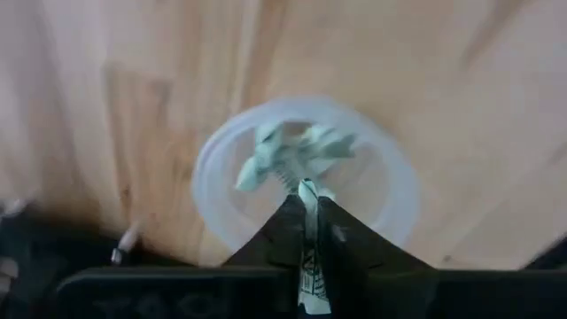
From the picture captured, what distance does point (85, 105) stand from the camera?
182 millimetres

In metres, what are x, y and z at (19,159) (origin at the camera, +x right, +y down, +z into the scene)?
(-0.205, -0.002, 0.218)

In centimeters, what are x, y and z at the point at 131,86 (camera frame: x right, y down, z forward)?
(-9.2, -4.5, 17.0)

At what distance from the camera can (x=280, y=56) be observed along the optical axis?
0.148 meters

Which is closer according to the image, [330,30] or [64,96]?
[330,30]

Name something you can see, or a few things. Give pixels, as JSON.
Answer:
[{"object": "Truvia packet", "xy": [308, 257]}]

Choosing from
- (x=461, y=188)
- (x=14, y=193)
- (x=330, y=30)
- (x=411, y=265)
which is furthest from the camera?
(x=14, y=193)

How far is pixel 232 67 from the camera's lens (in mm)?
155

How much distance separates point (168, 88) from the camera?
167 mm

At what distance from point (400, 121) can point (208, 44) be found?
111 mm

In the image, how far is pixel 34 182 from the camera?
0.758 feet

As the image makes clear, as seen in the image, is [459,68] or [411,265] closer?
[411,265]

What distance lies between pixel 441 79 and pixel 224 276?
0.149 metres

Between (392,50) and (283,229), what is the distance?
10.9 centimetres

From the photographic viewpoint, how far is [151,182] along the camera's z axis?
212mm

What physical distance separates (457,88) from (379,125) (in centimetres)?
4.2

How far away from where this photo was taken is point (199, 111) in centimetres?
17.3

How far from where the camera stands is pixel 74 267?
0.832 ft
